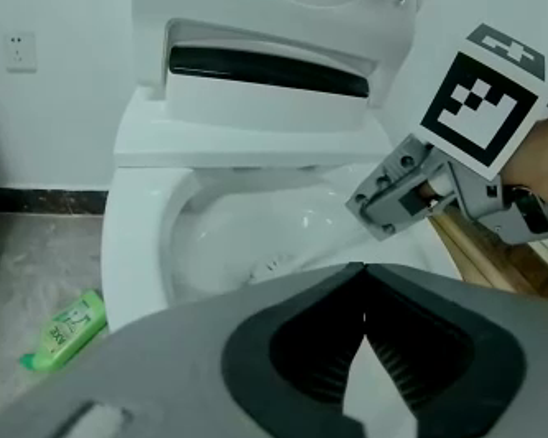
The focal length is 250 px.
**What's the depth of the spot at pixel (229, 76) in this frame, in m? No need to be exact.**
about 0.28 m

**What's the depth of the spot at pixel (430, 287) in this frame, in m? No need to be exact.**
about 0.08 m

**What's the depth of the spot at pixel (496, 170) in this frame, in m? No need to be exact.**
about 0.10 m

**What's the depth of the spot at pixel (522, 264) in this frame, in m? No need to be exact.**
about 0.56 m

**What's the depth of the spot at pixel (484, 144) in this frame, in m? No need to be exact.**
about 0.10 m

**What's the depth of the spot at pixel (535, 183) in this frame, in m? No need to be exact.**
about 0.10 m

